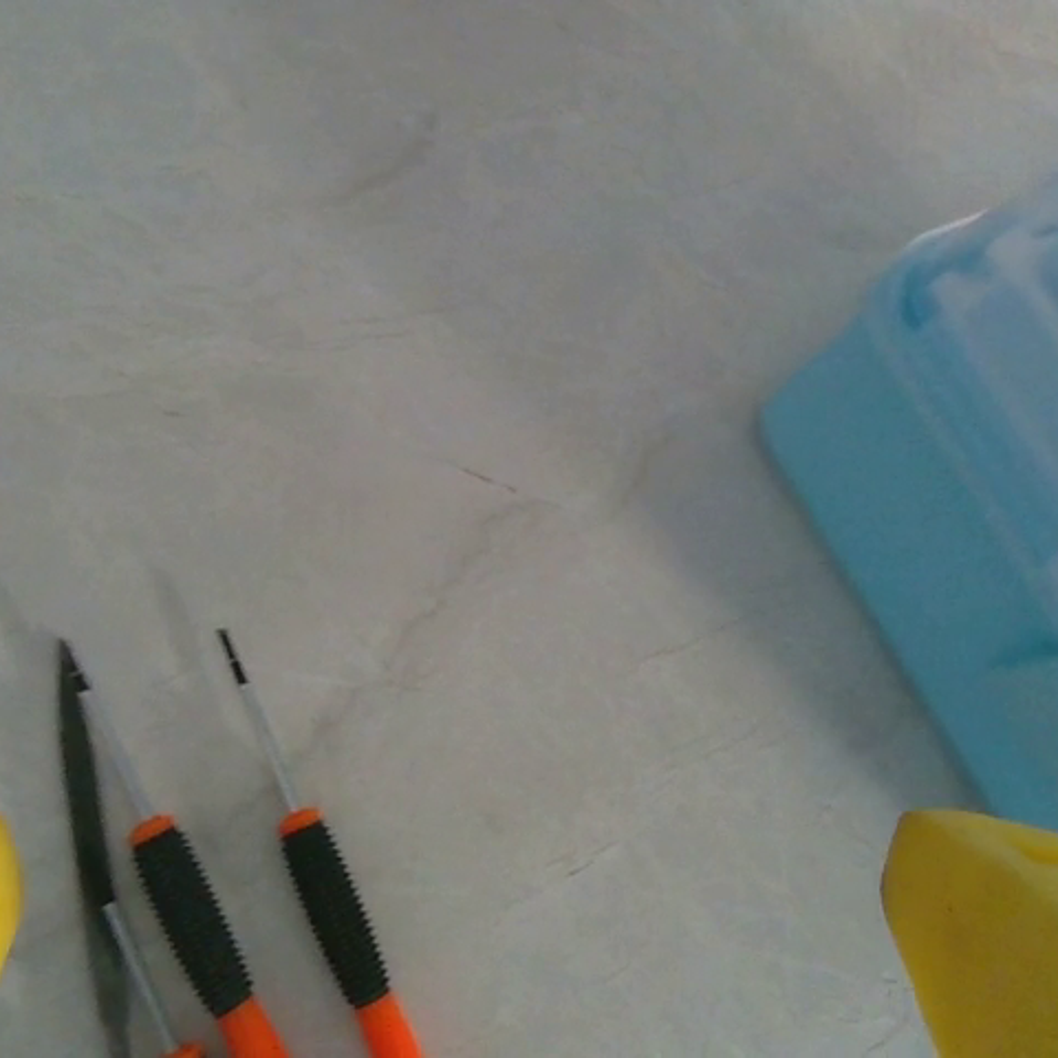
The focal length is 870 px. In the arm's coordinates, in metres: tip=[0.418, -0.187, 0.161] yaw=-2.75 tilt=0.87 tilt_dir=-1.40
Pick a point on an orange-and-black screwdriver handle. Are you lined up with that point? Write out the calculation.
Orange-and-black screwdriver handle: at (175, 882)
Spot straight below the gripper: (315, 876)
Gap right in the picture ≈ -0.032 m
Gap up in the picture ≈ -0.001 m
Picture right, in the arm's axes = (cos(yaw), sin(yaw)) = (cos(-2.75), sin(-2.75)) = (-0.924, -0.382)
Picture up, in the arm's axes = (-sin(yaw), cos(yaw)) = (0.382, -0.924)
Move = gap right × picture right + gap up × picture up = -0.032 × (-0.924, -0.382) + (-0.001) × (0.382, -0.924) = (0.029, 0.013) m
Goal = tip + move = (0.418, -0.187) + (0.029, 0.013) = (0.447, -0.174) m
Length of the move = √(0.029² + 0.013²) = 0.032 m
Lined up (within 0.02 m)? 0.032 ≥ 0.02, so no
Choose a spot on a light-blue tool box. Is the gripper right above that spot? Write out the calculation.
Light-blue tool box: at (992, 552)
Spot straight below the gripper: (315, 876)
Gap right in the picture ≈ 0.173 m
Gap up in the picture ≈ 0.080 m
Picture right, in the arm's axes = (cos(yaw), sin(yaw)) = (cos(-2.75), sin(-2.75)) = (-0.924, -0.382)
Picture up, in the arm's axes = (-sin(yaw), cos(yaw)) = (0.382, -0.924)
Move = gap right × picture right + gap up × picture up = 0.173 × (-0.924, -0.382) + 0.080 × (0.382, -0.924) = (-0.129, -0.140) m
Goal = tip + move = (0.418, -0.187) + (-0.129, -0.140) = (0.289, -0.327) m
Length of the move = √((-0.129)² + (-0.140)²) = 0.190 m
Lined up (within 0.02 m)? 0.190 ≥ 0.02, so no
